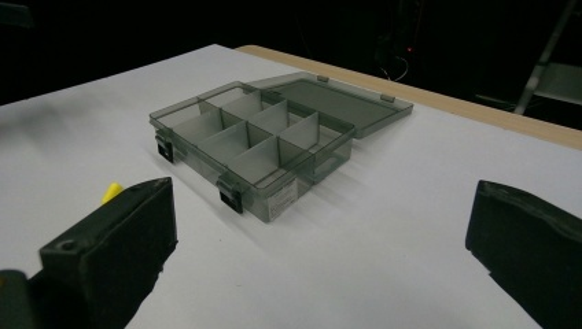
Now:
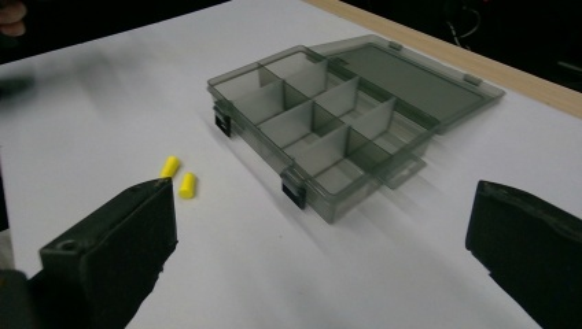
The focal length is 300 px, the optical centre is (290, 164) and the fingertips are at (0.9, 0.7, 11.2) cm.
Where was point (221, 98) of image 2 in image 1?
[162, 127]
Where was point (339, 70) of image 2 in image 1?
[272, 98]
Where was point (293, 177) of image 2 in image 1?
[227, 183]
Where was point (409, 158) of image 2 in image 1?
[330, 156]
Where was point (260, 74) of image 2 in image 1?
[200, 107]
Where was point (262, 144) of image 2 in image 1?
[200, 160]
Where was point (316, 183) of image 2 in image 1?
[246, 182]
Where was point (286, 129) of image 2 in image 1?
[223, 147]
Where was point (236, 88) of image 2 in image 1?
[178, 119]
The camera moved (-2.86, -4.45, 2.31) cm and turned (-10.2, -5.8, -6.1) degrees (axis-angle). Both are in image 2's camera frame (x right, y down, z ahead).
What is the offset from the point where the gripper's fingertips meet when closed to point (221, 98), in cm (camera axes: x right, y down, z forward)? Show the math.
Same point in image 1: (162, 127)
Lens distortion: small
With the camera's turn undone = (162, 127) rotated by (10.2, 5.8, 6.1) degrees = (199, 61)
Parallax in y = 61 - 98 = -37 px
Pixels from centre = 61 - 164 = -103 px
Depth = (focal length · move down - pixels from centre · move ahead) / parallax = (300 · (-4.45) - (-103) · 2.31) / (-37) = (-1335 - (-237.93)) / (-37) = -1097.07 / (-37) = 29.7 cm
Right of the camera = (x - centre x) · depth / focal length = (221 - 290) · 29.7 / 300 = -6.8 cm
Down from the camera = (y - centre y) · depth / focal length = (98 - 164) · 29.7 / 300 = -6.5 cm
From the fingertips = (right, down, depth) - fingertips = (-6.8, -6.5, 29.7) - (0.9, 0.7, 11.2) = (-7.7, -7.2, 18.5) cm
Would closing now pinch that exact spot? no
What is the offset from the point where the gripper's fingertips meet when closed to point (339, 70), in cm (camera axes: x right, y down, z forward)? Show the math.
Same point in image 1: (272, 98)
Lens distortion: small
With the camera's turn undone = (272, 98) rotated by (10.2, 5.8, 6.1) degrees = (313, 39)
Parallax in y = 39 - 70 = -31 px
Pixels from centre = 39 - 164 = -125 px
Depth = (focal length · move down - pixels from centre · move ahead) / parallax = (300 · (-4.45) - (-125) · 2.31) / (-31) = (-1335 - (-288.75)) / (-31) = -1046.25 / (-31) = 33.8 cm
Right of the camera = (x - centre x) · depth / focal length = (339 - 290) · 33.8 / 300 = 5.5 cm
Down from the camera = (y - centre y) · depth / focal length = (70 - 164) · 33.8 / 300 = -10.6 cm
From the fingertips = (right, down, depth) - fingertips = (5.5, -10.6, 33.8) - (0.9, 0.7, 11.2) = (4.6, -11.3, 22.6) cm
Would closing now pinch that exact spot? no
